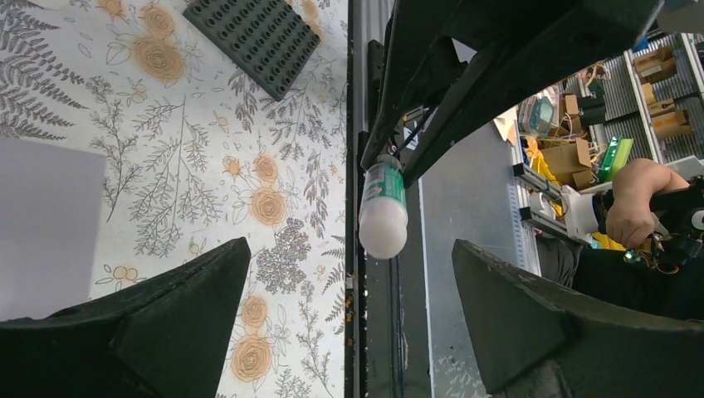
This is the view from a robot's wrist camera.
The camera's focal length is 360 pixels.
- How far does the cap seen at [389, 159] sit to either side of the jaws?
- right 2.0 cm
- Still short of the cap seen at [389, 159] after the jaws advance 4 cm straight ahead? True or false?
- true
